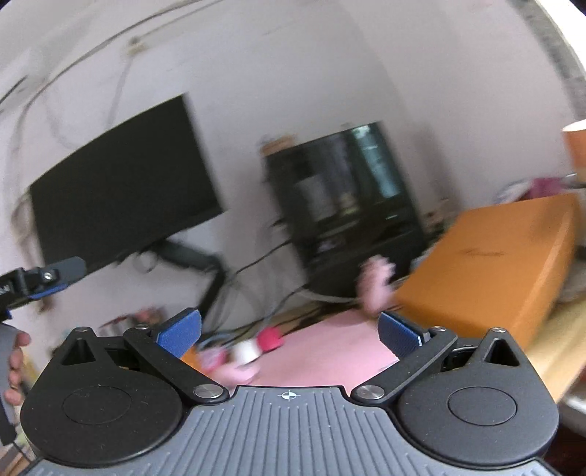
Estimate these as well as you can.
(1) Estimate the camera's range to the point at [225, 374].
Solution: 0.449 meters.
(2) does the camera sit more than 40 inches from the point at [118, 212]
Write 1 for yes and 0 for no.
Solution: 0
